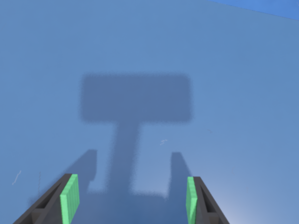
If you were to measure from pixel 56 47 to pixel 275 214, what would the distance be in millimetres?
180

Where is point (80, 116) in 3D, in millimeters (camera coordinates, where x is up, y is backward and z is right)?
(-3, -185, -45)

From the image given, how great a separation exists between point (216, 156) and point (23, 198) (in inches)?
4.79

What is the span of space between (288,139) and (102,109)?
0.397ft

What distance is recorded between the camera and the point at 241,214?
0.162 metres

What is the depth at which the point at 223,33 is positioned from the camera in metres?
0.194

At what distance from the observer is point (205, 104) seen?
0.594ft

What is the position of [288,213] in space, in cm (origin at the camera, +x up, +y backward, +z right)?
(-5.9, -16.0, 8.1)

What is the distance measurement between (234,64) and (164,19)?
2.37 inches

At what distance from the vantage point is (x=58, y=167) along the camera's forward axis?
0.177 meters

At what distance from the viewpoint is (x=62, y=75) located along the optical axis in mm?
194

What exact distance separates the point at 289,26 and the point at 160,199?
148 mm

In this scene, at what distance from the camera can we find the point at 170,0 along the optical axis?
0.668ft

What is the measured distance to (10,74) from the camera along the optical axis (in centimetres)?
19.7

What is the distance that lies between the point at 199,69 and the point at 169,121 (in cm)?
4.3

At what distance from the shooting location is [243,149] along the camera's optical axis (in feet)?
0.563

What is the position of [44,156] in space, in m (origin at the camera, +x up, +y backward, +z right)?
(-0.028, -0.180, -0.067)

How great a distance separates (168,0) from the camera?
8.03 inches
